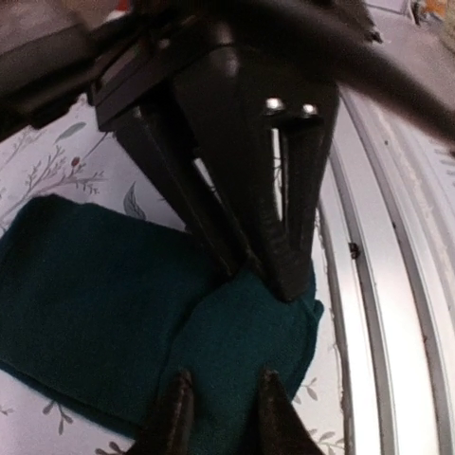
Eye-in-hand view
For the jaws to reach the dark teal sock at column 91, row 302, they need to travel 0.053 m to the left, 0.007 m up and 0.031 m forward.
